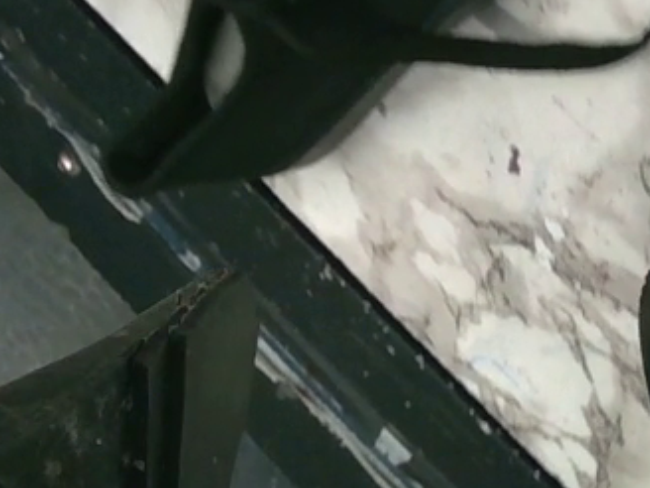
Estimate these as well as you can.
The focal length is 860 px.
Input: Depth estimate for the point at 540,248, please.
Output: The camera sees the point at 540,248 at a depth of 11.2 inches.
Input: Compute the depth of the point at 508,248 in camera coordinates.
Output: In camera coordinates, the point at 508,248 has a depth of 11.5 inches.
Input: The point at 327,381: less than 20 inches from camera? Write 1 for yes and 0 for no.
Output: 1
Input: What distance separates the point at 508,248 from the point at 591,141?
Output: Taking depth into account, the point at 508,248 and the point at 591,141 are 2.1 inches apart.
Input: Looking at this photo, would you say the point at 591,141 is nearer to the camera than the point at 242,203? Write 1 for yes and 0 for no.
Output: 1
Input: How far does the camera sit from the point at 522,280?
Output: The point at 522,280 has a depth from the camera of 11.6 inches.
